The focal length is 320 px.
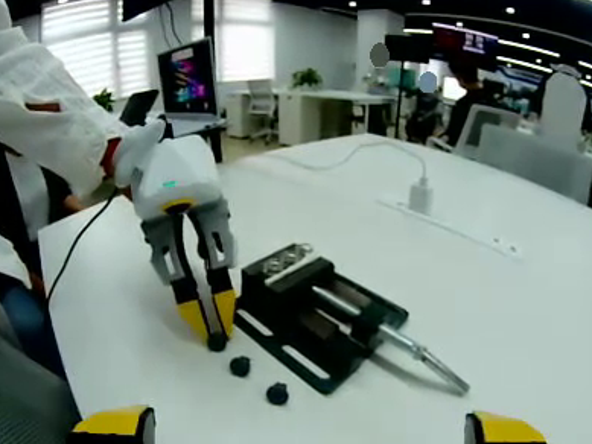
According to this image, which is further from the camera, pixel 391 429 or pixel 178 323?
pixel 178 323

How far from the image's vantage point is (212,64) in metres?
0.768

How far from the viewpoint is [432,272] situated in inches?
15.85

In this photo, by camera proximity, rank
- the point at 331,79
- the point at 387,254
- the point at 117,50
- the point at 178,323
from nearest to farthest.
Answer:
1. the point at 178,323
2. the point at 387,254
3. the point at 117,50
4. the point at 331,79

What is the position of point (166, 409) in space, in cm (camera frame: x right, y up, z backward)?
(-10.8, -15.1, -21.8)

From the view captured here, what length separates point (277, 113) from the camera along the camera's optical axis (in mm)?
4121

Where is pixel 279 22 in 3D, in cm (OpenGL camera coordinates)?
(-28.1, 339.8, -471.2)

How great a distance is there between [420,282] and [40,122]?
1.584ft

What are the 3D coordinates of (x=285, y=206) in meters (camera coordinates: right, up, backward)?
(-0.019, 0.029, -0.587)

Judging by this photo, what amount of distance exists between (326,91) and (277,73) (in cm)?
154.3

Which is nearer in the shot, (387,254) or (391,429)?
(391,429)

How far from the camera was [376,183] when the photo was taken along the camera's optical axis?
2.355 ft

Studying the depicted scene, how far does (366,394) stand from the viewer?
0.239 metres

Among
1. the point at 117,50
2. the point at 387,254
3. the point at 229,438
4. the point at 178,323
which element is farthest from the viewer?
the point at 117,50

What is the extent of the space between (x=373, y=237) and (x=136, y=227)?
399mm

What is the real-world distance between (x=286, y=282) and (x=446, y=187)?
57.5 centimetres

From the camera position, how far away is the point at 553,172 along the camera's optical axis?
0.866 metres

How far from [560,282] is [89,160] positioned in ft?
2.160

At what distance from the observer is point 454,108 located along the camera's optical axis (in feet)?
6.644

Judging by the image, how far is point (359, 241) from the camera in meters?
0.477

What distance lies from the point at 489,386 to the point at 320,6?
6286 millimetres

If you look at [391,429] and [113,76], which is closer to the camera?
[391,429]

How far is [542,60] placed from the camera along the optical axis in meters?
4.024
